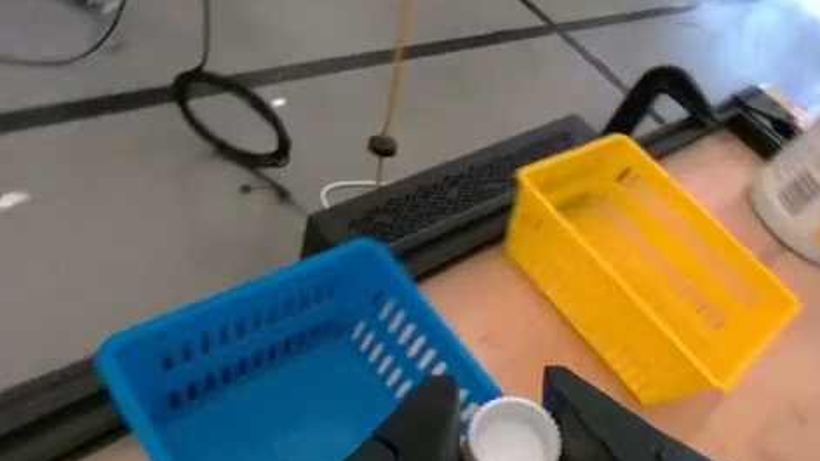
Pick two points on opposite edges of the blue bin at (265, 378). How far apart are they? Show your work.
Real size ≈ 11.0 cm
Edge pixels: (143, 446), (430, 305)
Apparent size = √((430 − 143)² + (446 − 305)²) = 320 px
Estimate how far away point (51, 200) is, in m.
1.196
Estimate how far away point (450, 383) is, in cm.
9.8
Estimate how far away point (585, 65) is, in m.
2.489
